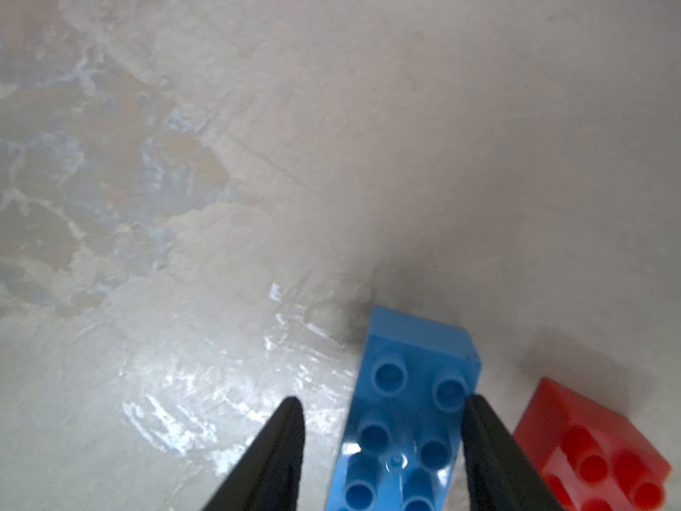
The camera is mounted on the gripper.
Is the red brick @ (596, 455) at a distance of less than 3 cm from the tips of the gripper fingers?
No.
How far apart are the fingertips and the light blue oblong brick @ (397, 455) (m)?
0.008 m.
